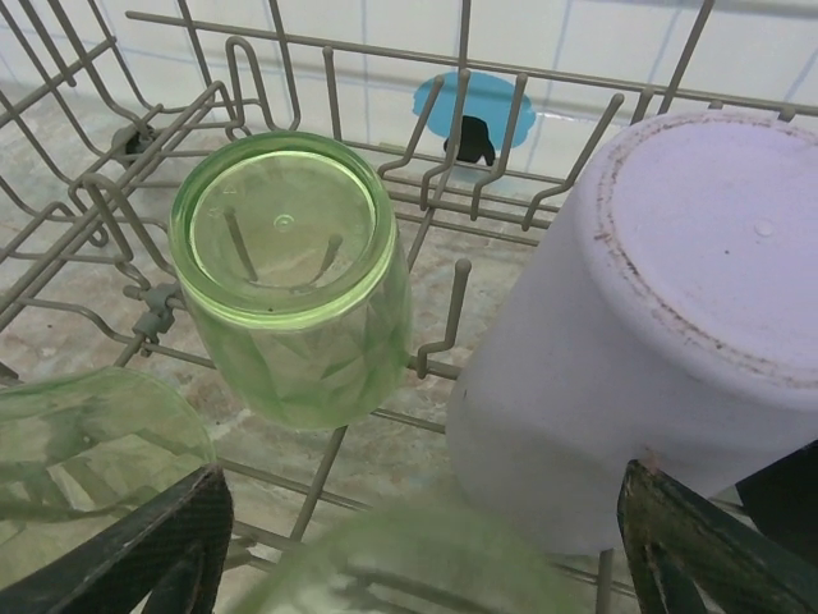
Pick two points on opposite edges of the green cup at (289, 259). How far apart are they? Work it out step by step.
Actual span: about 10.7 cm
Endpoints: (257, 134), (332, 427)
Apparent span = sqrt((332 - 257)^2 + (427 - 134)^2) = 302 px
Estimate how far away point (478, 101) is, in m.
0.359
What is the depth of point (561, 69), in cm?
32.5
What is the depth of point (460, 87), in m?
0.330
